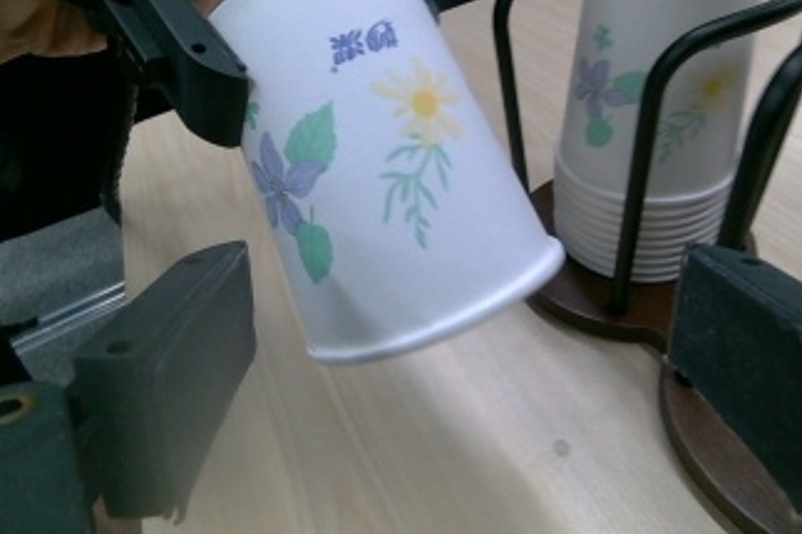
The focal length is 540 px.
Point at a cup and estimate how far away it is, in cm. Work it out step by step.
Location: (415, 247)
Edges: (267, 202), (471, 94)
Size in pixels = √((471 − 267)² + (202 − 94)²) = 231 px
True size ≈ 5.3 cm
Depth = focal length × true size / size in pixels = 540 × 5.3 / 231 = 12.4 cm
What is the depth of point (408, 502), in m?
0.190
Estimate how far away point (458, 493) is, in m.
0.189
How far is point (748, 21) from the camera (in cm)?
14.1
